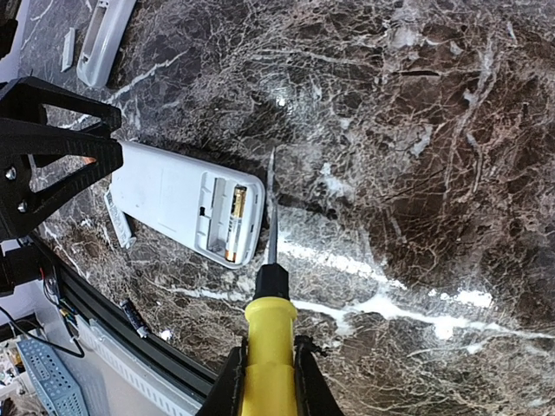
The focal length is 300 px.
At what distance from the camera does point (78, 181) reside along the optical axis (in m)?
0.138

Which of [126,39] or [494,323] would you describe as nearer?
[494,323]

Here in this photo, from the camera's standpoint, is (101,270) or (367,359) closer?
(367,359)

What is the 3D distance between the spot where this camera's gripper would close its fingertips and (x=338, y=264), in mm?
70

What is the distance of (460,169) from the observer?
0.111 metres

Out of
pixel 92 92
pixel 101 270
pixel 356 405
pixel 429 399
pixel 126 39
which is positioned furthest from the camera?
pixel 101 270

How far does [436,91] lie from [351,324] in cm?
12.6

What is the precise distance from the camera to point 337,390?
16.2 centimetres

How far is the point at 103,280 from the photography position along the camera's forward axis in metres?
0.287

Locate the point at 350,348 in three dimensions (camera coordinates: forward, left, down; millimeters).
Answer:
(153, -47, 80)

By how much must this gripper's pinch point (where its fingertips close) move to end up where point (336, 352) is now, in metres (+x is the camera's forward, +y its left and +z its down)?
(0.064, -0.039, 0.033)

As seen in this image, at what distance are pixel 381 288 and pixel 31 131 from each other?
19.0cm

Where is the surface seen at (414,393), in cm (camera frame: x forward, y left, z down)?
(13.6, -8.5, 10.8)

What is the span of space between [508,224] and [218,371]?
225mm

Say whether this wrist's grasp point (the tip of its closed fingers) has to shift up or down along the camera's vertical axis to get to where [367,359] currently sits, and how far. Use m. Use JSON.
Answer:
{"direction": "down", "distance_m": 0.034}

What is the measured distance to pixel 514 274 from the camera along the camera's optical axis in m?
0.103

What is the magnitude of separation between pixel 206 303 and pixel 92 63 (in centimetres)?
22.3

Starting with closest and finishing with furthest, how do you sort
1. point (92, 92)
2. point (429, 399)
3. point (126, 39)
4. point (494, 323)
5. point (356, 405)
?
point (494, 323) < point (429, 399) < point (356, 405) < point (126, 39) < point (92, 92)

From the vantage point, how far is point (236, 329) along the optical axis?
0.194 metres

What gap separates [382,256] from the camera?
136 millimetres

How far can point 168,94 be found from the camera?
189mm

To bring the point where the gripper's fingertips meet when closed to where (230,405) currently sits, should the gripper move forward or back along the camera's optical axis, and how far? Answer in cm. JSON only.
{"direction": "back", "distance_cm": 3.5}

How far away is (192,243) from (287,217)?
0.062 metres

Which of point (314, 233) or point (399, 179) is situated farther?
point (314, 233)

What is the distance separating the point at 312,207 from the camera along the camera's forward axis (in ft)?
0.496

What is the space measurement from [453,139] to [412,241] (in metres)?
0.050

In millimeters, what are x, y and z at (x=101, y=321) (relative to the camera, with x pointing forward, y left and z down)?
(317, 212, 142)
